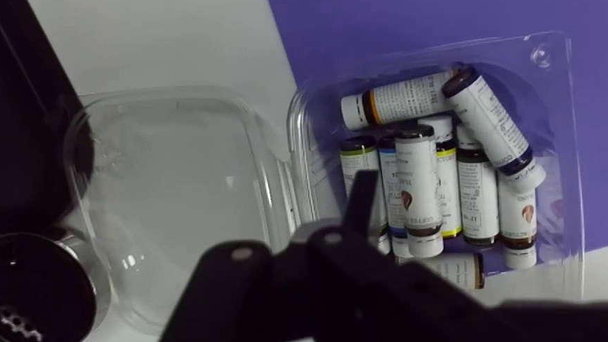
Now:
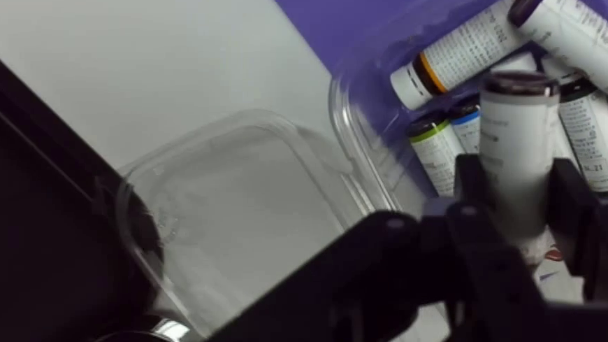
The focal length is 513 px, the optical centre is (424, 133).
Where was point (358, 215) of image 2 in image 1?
[277, 198]
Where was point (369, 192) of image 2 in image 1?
[295, 182]
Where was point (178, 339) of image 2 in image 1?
[77, 256]
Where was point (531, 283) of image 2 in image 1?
on the gripper
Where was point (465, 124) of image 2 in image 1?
[389, 154]
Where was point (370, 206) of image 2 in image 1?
[292, 193]
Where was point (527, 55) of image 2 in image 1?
[448, 119]
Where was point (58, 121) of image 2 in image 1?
[45, 37]
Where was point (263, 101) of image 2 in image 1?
[233, 83]
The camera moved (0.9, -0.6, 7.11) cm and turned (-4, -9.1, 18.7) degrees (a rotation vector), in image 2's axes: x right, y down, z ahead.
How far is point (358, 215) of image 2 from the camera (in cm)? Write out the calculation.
Match in image 1: (277, 198)
Lens distortion: small
Without the rotation = (277, 198) rotated by (4, 9.1, -18.7) degrees = (383, 190)
Disparity in x = 383 - 358 = 25 px
Pixels from centre = 383 - 424 = -41 px
Depth = (focal length * move right - pixels from centre * move ahead) / disparity = (513 * 0.9 - (-41) * 7.11) / 25 = (461.7 - (-291.51)) / 25 = 753.21 / 25 = 30.1 cm
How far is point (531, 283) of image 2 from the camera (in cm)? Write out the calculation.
Match in image 1: it moves with the camera, so can't triangulate
Estimated depth ≈ 9.3 cm
